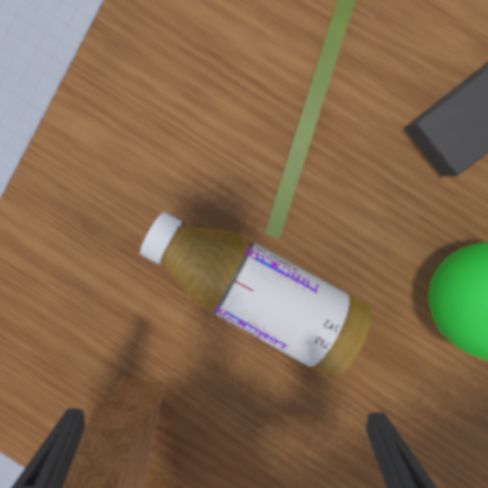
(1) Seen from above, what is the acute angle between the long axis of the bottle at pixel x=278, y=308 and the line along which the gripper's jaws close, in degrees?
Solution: Roughly 28 degrees
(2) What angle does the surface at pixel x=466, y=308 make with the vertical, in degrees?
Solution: Roughly 42 degrees
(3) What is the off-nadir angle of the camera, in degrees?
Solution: Roughly 9 degrees
